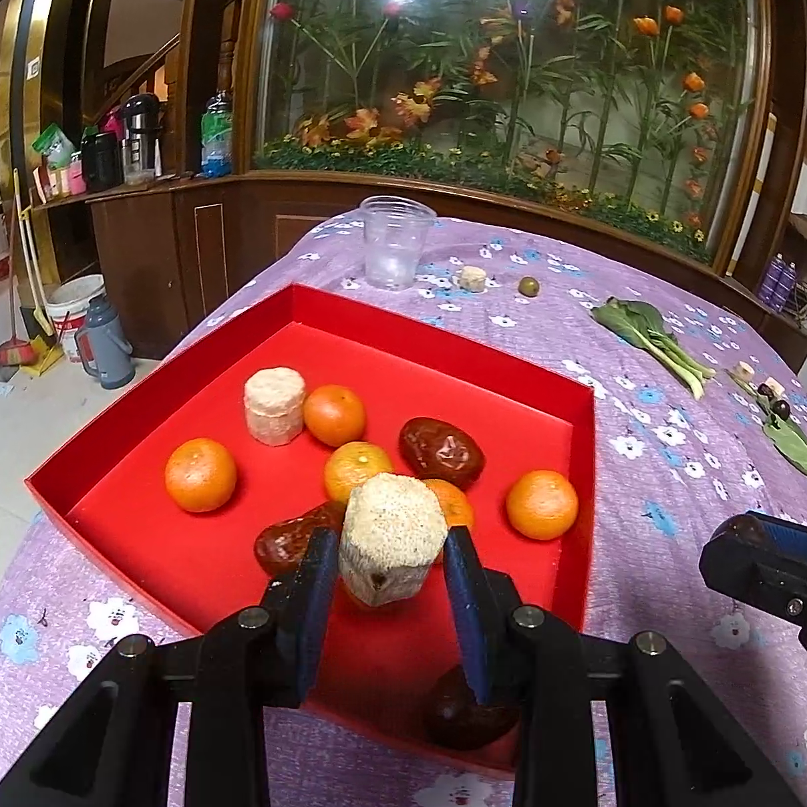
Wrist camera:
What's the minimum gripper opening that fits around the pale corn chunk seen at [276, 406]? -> 3.0 cm
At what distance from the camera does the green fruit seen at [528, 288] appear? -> 44.0 cm
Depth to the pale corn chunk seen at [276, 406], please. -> 19.7 cm
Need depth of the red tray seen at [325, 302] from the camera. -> 29.2 cm
